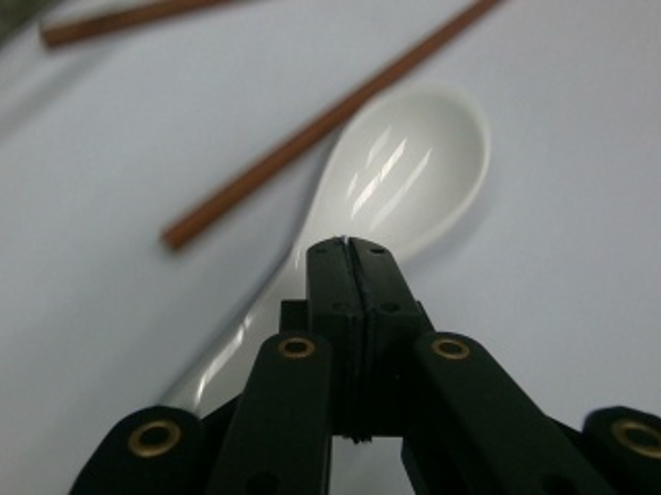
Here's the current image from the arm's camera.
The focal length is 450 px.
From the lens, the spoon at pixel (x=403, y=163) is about 114 millimeters away.
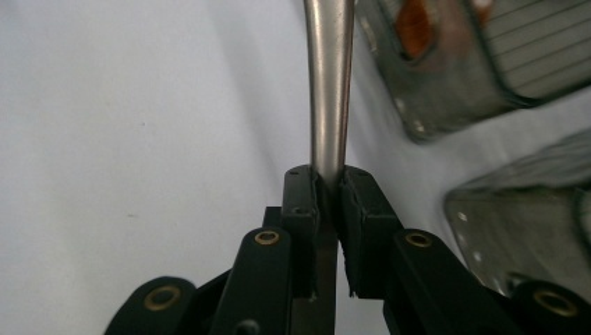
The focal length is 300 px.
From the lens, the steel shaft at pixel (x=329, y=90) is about 79 millimeters away.
